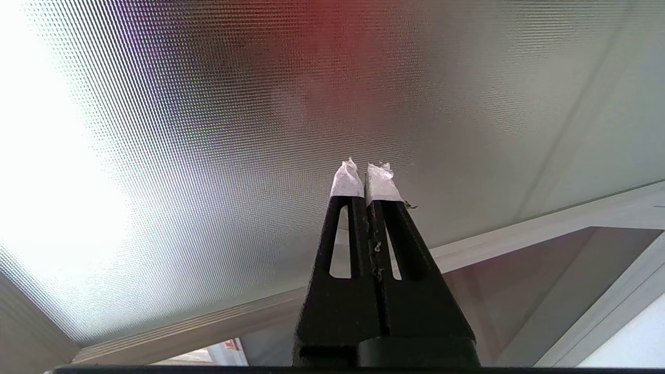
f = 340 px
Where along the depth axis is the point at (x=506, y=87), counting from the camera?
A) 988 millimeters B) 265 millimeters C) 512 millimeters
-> B)
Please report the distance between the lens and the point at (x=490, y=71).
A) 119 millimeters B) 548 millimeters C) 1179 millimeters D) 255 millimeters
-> D)
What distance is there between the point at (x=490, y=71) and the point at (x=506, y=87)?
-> 22 millimeters
